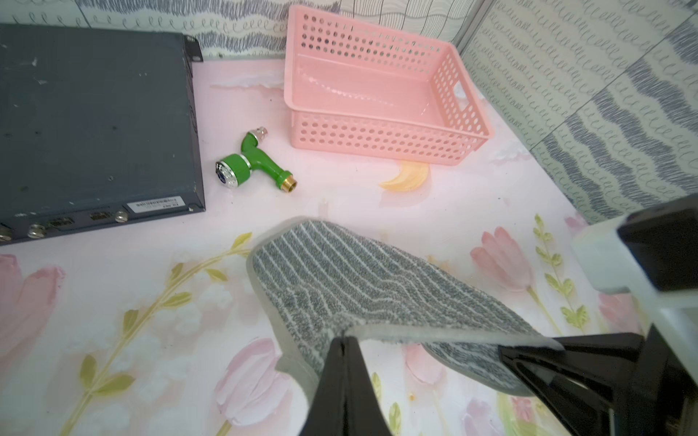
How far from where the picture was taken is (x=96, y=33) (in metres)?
0.352

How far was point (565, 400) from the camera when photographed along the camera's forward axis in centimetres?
16.9

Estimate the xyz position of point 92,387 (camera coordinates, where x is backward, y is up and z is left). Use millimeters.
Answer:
(-222, -148, 229)

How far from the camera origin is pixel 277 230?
0.327 m

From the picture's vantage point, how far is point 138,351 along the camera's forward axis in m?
0.240

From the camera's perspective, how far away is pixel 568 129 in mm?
529

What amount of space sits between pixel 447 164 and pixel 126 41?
0.541 m

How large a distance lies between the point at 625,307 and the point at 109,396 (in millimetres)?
704

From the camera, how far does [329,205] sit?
0.363 meters

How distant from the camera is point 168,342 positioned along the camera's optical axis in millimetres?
248

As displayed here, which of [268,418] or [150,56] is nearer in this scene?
[268,418]

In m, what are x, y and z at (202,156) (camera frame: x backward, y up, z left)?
(-0.350, 0.075, 0.204)

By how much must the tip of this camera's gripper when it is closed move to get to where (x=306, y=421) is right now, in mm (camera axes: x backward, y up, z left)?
(36, 3, 10)

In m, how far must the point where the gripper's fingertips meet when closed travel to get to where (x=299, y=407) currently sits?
0.210

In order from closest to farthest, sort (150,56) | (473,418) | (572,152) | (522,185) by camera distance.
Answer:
(473,418) → (150,56) → (522,185) → (572,152)

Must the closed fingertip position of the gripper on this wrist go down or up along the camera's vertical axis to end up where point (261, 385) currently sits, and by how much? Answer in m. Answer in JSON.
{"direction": "down", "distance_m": 0.115}

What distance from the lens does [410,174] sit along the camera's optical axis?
42.9 centimetres

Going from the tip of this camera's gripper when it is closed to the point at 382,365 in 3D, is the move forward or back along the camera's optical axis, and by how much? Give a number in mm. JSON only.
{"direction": "forward", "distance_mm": 188}

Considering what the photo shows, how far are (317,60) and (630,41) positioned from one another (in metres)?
0.563

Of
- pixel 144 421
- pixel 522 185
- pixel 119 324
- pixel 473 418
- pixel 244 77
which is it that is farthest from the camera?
pixel 522 185

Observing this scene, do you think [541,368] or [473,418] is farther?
[473,418]

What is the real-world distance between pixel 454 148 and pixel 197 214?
0.403 m

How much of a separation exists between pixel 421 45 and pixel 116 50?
1.693 ft

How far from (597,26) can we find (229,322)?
0.769 m

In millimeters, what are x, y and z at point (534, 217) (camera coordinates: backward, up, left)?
(-453, -9, -350)

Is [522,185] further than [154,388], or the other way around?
[522,185]

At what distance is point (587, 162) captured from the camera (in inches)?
20.28
